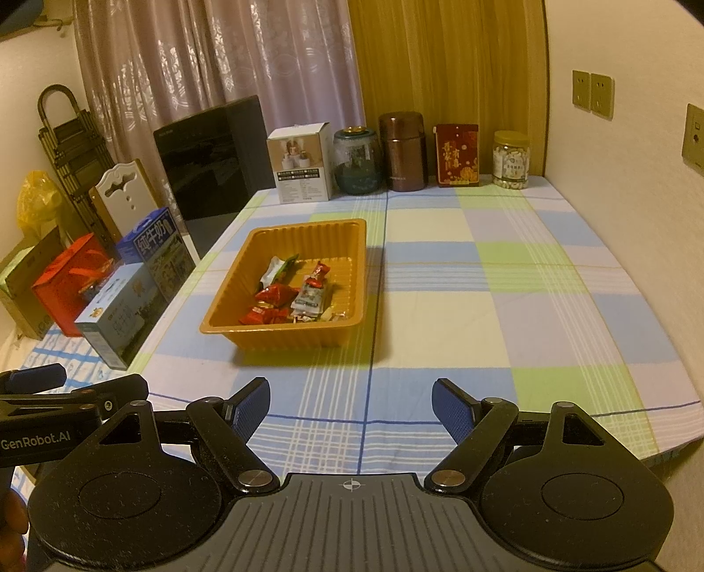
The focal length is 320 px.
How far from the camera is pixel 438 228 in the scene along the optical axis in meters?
0.624

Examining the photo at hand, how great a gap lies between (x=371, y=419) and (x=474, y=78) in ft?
2.653

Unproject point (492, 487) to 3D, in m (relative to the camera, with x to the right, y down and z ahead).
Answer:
(0.027, 0.035, 0.052)

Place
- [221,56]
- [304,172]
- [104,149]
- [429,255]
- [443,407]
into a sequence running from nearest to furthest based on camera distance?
[443,407] < [429,255] < [304,172] < [221,56] < [104,149]

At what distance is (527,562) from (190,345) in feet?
1.679

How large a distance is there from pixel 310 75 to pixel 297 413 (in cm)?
161.8

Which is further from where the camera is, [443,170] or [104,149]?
[104,149]

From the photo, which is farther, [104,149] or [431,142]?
[104,149]

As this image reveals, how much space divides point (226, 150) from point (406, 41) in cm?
62.7

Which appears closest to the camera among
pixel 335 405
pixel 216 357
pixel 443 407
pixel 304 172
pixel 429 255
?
pixel 443 407

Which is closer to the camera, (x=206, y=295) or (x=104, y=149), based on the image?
(x=206, y=295)

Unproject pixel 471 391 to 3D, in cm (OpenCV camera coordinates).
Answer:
(13.8, 9.7, 34.6)

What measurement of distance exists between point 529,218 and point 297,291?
50.5 cm

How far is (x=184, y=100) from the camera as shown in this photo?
1.415 meters

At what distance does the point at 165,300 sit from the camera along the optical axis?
0.975 metres

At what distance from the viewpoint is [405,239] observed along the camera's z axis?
2.003 feet

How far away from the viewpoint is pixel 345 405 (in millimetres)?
361

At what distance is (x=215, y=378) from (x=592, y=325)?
0.535 meters

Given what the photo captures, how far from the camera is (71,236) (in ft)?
4.660

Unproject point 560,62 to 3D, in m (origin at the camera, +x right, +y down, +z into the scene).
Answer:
(0.511, -0.587, 0.504)

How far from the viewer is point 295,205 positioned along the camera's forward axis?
0.800 m

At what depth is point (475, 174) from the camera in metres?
0.731

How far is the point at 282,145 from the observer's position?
70.5 cm
